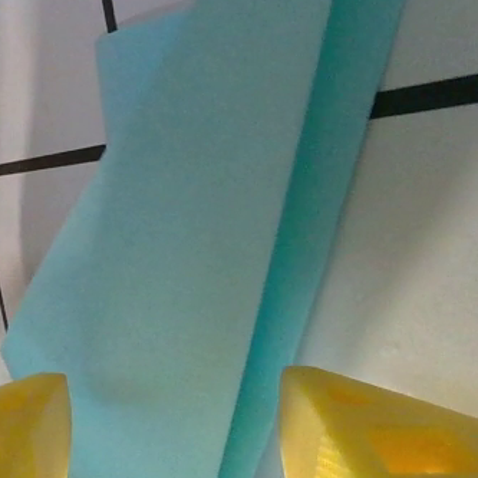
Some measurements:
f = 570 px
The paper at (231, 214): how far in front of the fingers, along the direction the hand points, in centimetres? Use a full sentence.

Only counting the approach direction, the paper at (231, 214) is forward of the fingertip plane by 2.4 cm.

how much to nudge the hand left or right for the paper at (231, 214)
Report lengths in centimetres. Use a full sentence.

In the left-right direction, the paper at (231, 214) is displaced from the claw by 1.1 cm to the right.

